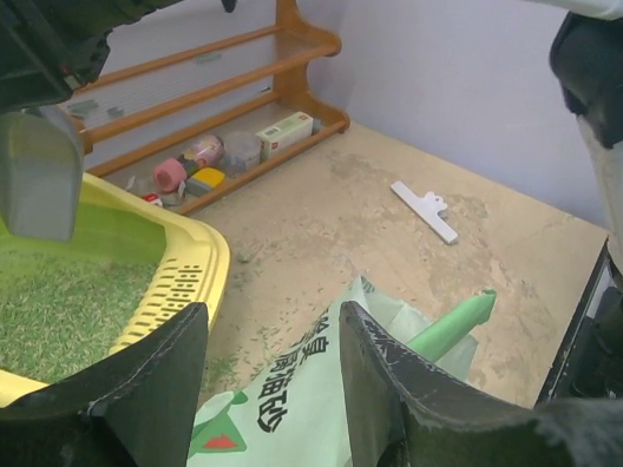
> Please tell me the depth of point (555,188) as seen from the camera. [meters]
0.792
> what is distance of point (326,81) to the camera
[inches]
38.2
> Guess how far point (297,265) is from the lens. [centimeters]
61.3
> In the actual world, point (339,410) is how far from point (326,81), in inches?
32.5
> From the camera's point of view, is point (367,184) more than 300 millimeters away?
yes
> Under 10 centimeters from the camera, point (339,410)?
no
